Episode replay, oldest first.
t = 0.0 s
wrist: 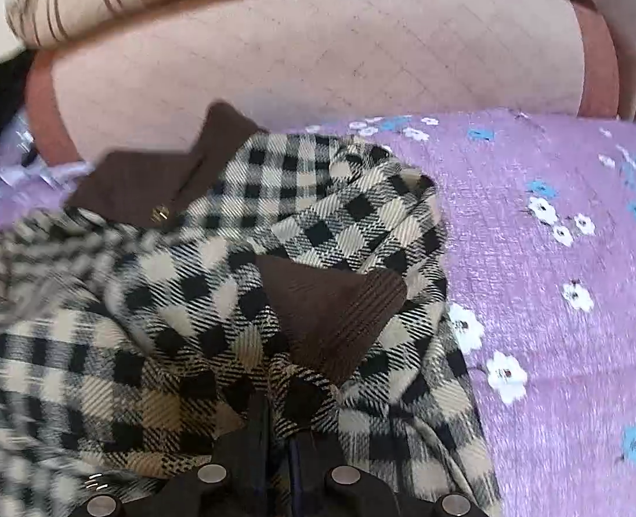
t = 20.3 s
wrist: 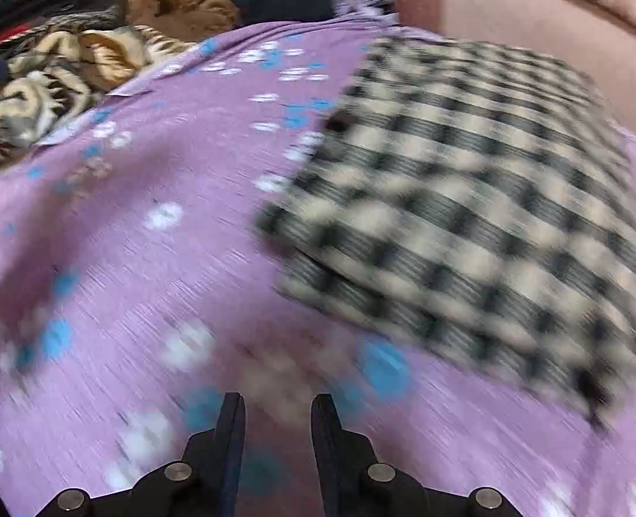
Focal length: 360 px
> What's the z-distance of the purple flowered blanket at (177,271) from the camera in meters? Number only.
0.20
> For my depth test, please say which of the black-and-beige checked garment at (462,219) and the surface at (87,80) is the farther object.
surface at (87,80)
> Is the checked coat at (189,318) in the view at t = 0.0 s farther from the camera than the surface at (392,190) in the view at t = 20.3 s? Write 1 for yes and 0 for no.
0
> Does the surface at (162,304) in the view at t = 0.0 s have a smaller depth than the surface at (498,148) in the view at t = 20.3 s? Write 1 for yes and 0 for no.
1
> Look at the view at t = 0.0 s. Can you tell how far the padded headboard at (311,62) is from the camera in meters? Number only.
0.35
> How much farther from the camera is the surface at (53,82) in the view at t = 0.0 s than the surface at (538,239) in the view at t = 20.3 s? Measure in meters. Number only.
0.21
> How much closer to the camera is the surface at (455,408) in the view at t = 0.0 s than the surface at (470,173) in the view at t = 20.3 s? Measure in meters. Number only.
0.02
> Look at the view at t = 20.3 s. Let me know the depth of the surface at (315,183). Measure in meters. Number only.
0.18
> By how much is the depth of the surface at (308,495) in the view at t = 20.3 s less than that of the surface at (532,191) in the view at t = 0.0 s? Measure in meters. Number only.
0.13
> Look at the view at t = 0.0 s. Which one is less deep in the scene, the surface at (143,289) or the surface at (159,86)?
surface at (143,289)
